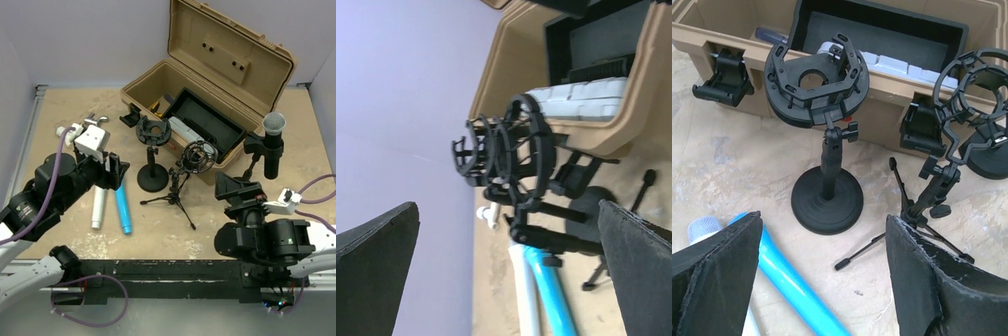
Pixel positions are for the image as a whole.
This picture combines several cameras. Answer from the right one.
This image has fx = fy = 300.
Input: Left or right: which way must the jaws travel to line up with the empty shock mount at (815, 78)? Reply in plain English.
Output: To center on the empty shock mount at (815, 78), the arm must translate left.
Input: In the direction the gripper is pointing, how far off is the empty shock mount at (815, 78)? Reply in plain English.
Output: Ignoring sideways offset, the empty shock mount at (815, 78) is ahead of the fingertips along the gripper's axis by 245 mm.
